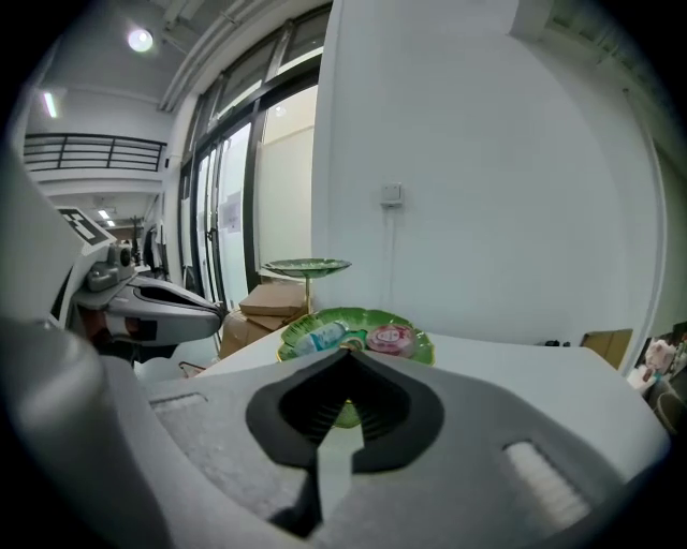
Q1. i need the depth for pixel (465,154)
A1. 17.6 inches

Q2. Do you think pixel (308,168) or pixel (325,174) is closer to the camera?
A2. pixel (325,174)

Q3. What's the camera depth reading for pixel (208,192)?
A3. 62.7 inches

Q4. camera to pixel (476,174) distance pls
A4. 17.7 inches

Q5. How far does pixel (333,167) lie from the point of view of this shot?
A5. 25.8 inches

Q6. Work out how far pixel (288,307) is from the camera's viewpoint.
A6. 25.2 inches

